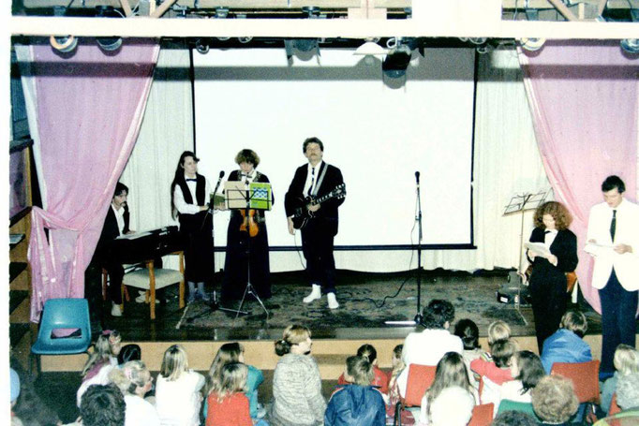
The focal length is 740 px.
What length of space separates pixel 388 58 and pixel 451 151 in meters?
2.11

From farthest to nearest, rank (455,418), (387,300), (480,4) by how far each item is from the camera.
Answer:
(387,300), (455,418), (480,4)

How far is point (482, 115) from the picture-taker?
8.81 m

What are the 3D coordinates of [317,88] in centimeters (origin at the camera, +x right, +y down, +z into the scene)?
(-3, -143, 852)

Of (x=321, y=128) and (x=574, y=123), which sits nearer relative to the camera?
(x=574, y=123)

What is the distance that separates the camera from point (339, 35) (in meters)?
2.61

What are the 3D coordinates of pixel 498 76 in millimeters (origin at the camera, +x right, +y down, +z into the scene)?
(2110, -1609, 8750)

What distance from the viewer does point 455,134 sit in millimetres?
8719

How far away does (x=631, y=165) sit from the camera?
251 inches

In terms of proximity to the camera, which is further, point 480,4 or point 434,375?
point 434,375

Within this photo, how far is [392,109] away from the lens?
339 inches

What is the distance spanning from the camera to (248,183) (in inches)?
282

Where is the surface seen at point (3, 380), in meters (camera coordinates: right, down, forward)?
(-0.73, 0.39, 1.72)

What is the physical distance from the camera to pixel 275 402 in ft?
15.4

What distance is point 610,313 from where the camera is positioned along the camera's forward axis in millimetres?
6086

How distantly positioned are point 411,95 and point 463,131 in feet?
2.43

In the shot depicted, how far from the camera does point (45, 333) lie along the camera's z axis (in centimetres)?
603

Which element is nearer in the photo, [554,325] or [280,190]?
[554,325]

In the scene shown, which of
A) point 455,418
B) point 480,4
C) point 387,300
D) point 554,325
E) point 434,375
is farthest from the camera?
point 387,300

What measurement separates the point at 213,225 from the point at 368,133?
208 centimetres

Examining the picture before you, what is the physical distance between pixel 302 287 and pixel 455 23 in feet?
19.6

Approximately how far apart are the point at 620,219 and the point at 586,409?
175 centimetres

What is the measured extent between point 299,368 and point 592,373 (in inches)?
71.5
